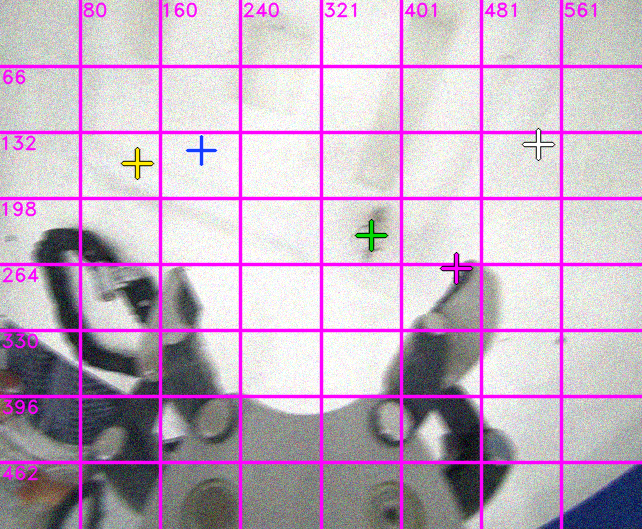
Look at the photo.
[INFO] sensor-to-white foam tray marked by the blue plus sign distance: 167 mm
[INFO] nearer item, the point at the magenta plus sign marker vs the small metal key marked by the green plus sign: the small metal key marked by the green plus sign
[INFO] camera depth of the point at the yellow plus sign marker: 176 mm
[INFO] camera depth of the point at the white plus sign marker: 144 mm
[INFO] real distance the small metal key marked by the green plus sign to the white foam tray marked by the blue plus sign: 132 mm
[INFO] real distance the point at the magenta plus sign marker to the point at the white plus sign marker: 99 mm
